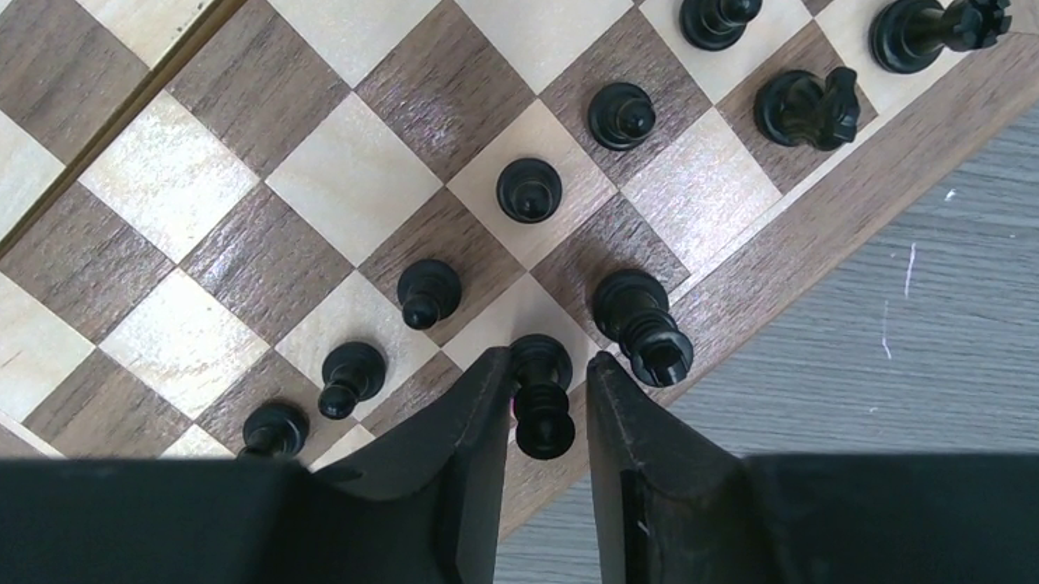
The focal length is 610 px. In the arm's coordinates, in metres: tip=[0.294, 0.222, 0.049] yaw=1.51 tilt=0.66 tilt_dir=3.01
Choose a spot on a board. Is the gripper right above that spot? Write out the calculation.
Board: pixel (409, 65)
Going straight down, the gripper lands at: (544, 363)
Error right in the picture ≈ -0.031 m
Error up in the picture ≈ 0.070 m
Picture right, in the arm's axes = (cos(yaw), sin(yaw)) = (cos(1.51), sin(1.51)) = (0.061, 0.998)
Picture up, in the arm's axes = (-sin(yaw), cos(yaw)) = (-0.998, 0.061)
Move = error right × picture right + error up × picture up = -0.031 × (0.061, 0.998) + 0.070 × (-0.998, 0.061) = (-0.072, -0.027) m
New position = tip + move = (0.294, 0.222) + (-0.072, -0.027) = (0.222, 0.195) m
Length of the move = √((-0.072)² + (-0.027)²) = 0.077 m
Lined up (within 0.02 m)? 0.077 ≥ 0.02, so no
